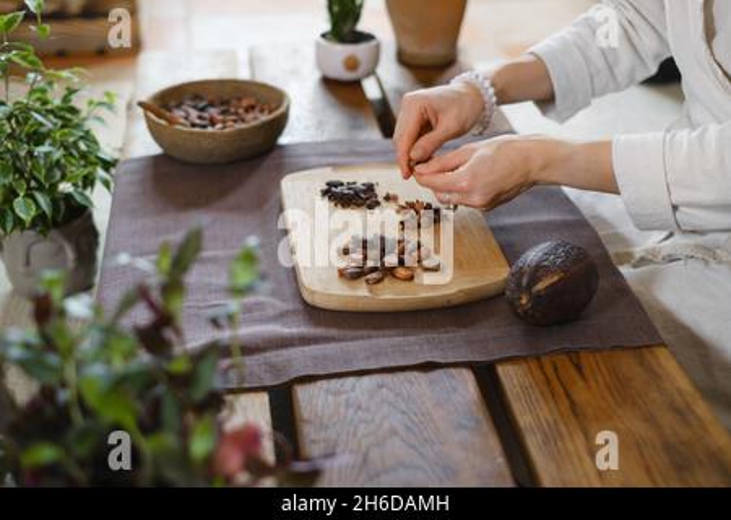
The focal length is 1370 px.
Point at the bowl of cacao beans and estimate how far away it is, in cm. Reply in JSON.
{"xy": [216, 119], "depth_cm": 171.7}
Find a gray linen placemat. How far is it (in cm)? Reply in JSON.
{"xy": [343, 332], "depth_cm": 136.2}
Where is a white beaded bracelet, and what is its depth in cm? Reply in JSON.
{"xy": [486, 98], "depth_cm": 166.1}
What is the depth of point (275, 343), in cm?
134.7
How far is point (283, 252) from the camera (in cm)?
148.8
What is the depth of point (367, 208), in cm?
154.0
